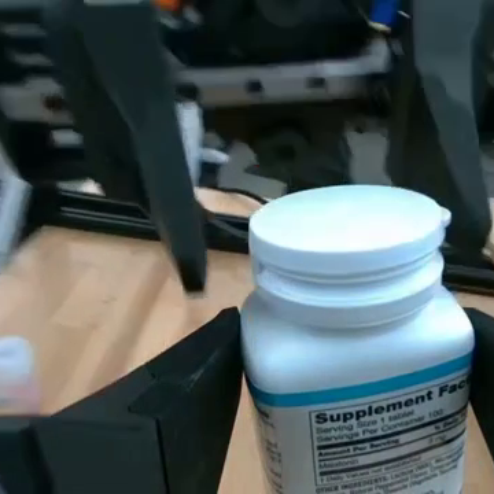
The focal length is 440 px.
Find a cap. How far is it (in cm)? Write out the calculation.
Pixel: (347, 228)
Edge pixels: (250, 229), (445, 229)
Size in the image = 445 - 250 = 195 px
True size ≈ 3.7 cm
Depth = focal length · true size / size in the image = 440 · 3.7 / 195 = 8.3 cm
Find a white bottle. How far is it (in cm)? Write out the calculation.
Pixel: (360, 334)
Edge pixels: (243, 339), (472, 339)
Size in the image = 472 - 243 = 229 px
True size ≈ 4.5 cm
Depth = focal length · true size / size in the image = 440 · 4.5 / 229 = 8.6 cm
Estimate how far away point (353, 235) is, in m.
0.081
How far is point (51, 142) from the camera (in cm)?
15.0
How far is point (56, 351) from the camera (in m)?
0.416
